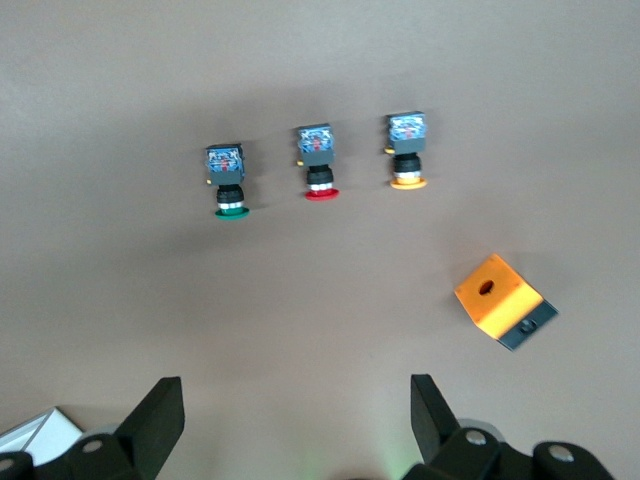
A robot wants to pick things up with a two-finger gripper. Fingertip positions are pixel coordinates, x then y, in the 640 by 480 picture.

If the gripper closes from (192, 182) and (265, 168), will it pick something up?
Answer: Yes

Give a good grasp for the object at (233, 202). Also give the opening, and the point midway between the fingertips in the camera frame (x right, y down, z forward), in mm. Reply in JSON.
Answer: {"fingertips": [[201, 180], [255, 177]], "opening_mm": 59, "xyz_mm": [-102, -68, 422]}

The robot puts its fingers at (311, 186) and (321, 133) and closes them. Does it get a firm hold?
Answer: No

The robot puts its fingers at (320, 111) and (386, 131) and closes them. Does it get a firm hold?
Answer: No

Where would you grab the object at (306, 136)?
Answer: [[289, 163], [343, 157]]

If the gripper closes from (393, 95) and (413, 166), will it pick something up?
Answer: No

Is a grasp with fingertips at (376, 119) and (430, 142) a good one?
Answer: Yes

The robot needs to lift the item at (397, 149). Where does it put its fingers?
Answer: [[376, 134], [430, 128]]

